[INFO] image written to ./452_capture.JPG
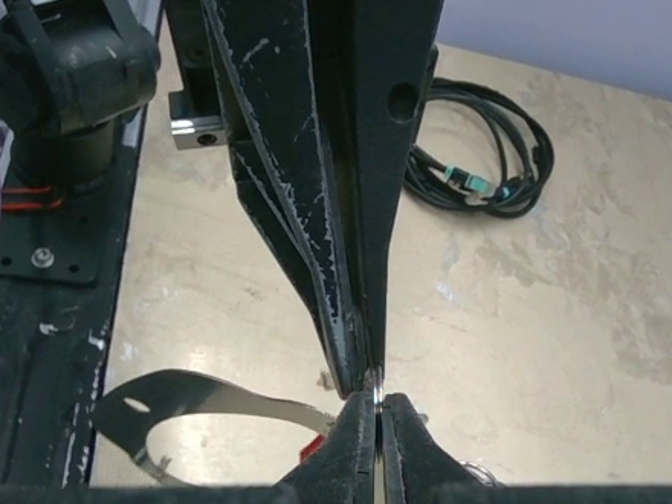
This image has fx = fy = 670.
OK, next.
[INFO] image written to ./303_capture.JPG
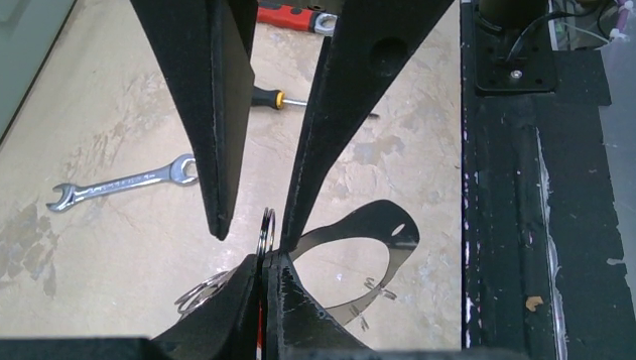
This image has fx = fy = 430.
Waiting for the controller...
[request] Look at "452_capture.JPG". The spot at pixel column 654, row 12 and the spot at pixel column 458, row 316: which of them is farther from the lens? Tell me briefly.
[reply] The spot at pixel column 654, row 12 is farther.
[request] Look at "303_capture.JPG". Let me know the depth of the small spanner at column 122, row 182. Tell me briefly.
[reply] About 441 mm from the camera.
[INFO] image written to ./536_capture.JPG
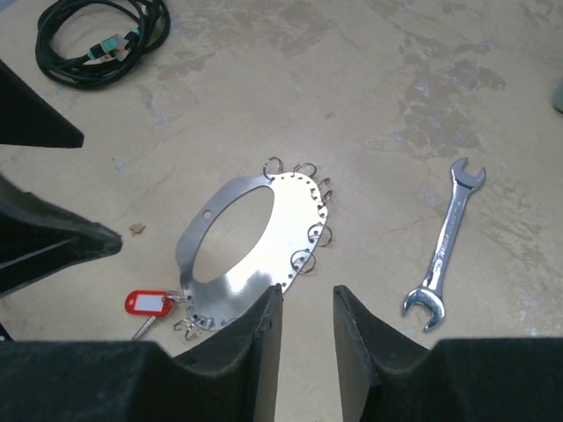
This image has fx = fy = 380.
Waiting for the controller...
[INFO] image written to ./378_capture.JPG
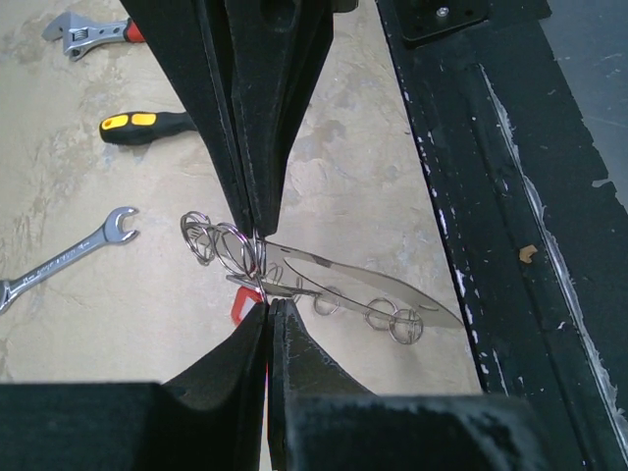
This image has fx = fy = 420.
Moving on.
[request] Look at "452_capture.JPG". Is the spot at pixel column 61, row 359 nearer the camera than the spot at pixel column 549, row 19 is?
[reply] yes
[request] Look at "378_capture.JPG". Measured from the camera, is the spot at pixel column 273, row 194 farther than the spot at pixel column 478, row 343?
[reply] no
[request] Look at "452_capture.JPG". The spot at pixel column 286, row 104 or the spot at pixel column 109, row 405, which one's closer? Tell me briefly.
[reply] Going with the spot at pixel column 286, row 104.
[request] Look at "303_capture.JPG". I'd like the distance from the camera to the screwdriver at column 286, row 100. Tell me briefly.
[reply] Maybe 454 mm.
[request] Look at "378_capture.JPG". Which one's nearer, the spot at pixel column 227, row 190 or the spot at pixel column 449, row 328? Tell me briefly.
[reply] The spot at pixel column 227, row 190, it seems.
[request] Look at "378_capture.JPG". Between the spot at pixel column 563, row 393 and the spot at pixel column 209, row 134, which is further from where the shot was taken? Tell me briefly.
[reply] The spot at pixel column 563, row 393, I'd say.
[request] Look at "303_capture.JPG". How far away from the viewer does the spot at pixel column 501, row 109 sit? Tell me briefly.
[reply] It's 414 mm away.
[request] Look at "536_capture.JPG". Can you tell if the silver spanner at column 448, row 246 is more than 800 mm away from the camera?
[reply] no
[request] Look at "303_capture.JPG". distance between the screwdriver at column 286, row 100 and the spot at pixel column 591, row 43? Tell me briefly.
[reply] That's roughly 299 mm.
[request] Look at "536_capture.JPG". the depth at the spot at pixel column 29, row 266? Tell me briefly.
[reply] Close to 206 mm.
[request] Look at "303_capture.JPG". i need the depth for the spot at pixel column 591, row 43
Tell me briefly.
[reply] It's about 429 mm away.
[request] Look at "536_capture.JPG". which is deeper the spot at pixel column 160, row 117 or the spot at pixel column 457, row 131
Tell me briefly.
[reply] The spot at pixel column 160, row 117 lies farther out.
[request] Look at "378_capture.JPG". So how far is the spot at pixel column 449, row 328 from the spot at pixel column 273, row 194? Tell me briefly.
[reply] Approximately 195 mm.
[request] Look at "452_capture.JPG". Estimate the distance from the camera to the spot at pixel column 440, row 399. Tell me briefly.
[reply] Roughly 484 mm.
